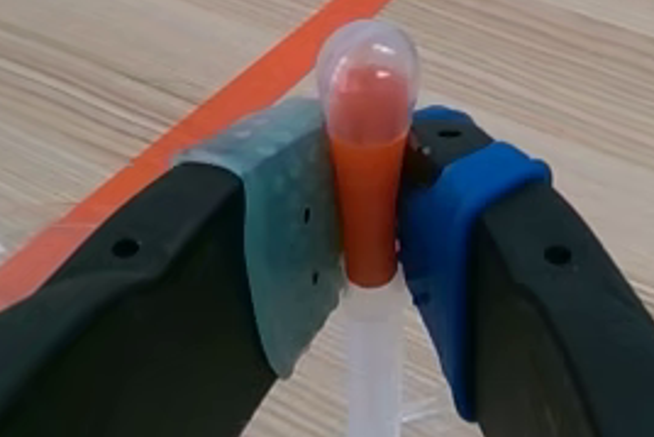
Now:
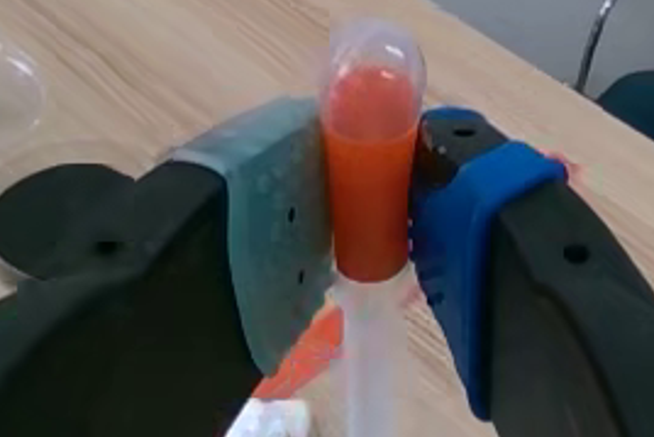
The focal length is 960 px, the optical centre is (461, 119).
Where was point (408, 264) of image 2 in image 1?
on the gripper
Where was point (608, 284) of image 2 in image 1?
on the gripper
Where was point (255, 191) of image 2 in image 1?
on the gripper
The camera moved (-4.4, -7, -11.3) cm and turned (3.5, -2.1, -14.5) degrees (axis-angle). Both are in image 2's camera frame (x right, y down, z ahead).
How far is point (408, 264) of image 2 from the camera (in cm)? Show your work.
Same point in image 1: it moves with the camera, so can't triangulate
Estimated depth ~ 11.7 cm
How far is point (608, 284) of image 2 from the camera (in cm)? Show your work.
Same point in image 1: it moves with the camera, so can't triangulate
Estimated depth ~ 8.0 cm
